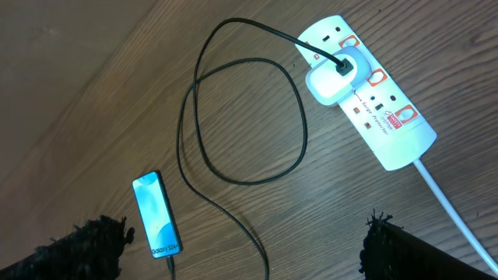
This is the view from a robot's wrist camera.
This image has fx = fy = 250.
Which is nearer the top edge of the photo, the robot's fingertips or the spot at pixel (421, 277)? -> The robot's fingertips are closer to the top edge than the spot at pixel (421, 277).
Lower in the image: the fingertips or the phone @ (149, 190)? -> The fingertips are lower in the image.
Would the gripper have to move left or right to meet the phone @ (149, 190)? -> I'm going with left.
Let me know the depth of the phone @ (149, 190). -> Looks like 0.484 m.
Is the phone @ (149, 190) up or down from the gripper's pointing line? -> The gripper should go down.
